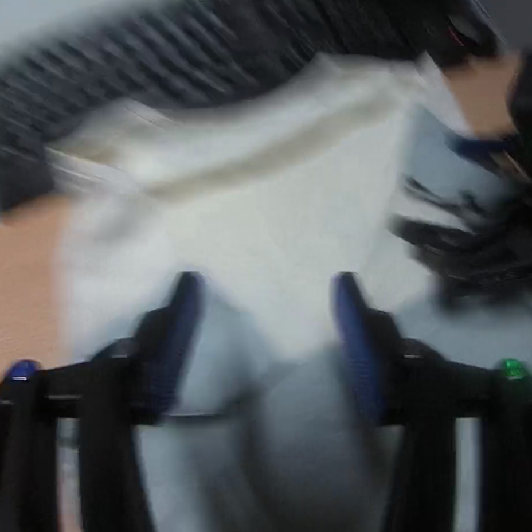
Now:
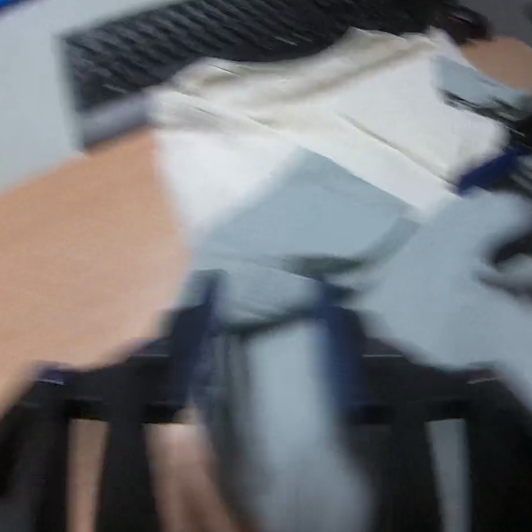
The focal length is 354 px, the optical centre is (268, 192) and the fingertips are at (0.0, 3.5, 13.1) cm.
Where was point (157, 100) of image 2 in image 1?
[65, 165]
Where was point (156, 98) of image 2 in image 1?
[64, 162]
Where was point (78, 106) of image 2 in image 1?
out of view
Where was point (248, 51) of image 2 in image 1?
[179, 93]
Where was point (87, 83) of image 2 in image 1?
[4, 134]
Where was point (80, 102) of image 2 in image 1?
out of view
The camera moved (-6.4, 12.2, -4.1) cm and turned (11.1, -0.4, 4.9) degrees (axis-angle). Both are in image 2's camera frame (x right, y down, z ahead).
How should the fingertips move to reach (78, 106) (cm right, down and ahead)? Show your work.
Same point in image 1: out of view, so can't triangulate
Estimated depth ≈ 27.9 cm
Right of the camera ≈ -17.1 cm
Down from the camera ≈ -7.7 cm
Offset = (right, down, depth) - fingertips = (-17.1, -7.7, 27.9) - (0.0, 3.5, 13.1) = (-17.1, -11.2, 14.8) cm
Between the fingers? no
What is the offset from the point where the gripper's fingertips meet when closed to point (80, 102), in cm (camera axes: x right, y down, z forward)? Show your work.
Same point in image 1: out of view, so can't triangulate
Estimated depth ≈ 28.1 cm
Right of the camera ≈ -17.1 cm
Down from the camera ≈ -8.2 cm
Offset = (right, down, depth) - fingertips = (-17.1, -8.2, 28.1) - (0.0, 3.5, 13.1) = (-17.1, -11.7, 15.0) cm
Between the fingers? no
